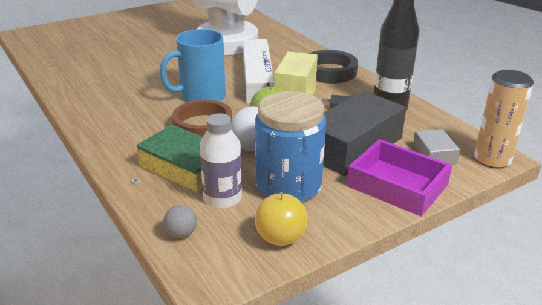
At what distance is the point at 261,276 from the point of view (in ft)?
2.115

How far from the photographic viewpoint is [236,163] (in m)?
0.725

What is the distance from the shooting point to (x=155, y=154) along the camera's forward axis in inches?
31.14

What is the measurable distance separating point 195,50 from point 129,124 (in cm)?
15.9

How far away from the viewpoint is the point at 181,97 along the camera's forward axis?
1.012 meters

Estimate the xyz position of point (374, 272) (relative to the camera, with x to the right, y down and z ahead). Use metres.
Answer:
(0.287, 0.333, 1.600)

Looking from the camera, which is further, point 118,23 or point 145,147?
point 118,23

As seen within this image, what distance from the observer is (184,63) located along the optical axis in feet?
3.126

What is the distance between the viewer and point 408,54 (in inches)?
35.76

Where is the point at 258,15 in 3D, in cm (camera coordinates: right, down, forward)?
(-2.9, -32.6, 137.2)

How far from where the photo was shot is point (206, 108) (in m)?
0.949

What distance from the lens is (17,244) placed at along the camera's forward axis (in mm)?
1690

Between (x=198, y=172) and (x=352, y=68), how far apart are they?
431mm

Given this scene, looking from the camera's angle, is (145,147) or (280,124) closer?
(280,124)

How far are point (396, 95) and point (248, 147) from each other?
27.6 cm

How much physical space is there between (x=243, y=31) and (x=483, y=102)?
5.241 feet

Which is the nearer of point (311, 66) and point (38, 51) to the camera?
point (311, 66)

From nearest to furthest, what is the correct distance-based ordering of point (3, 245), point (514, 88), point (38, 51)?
point (514, 88), point (38, 51), point (3, 245)

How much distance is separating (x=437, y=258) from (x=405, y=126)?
0.839 metres

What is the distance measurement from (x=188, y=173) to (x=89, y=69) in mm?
455

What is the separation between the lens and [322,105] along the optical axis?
0.722 m

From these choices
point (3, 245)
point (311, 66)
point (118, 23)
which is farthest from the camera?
point (3, 245)

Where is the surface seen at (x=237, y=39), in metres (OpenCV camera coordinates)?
(-0.067, -0.225, 1.151)
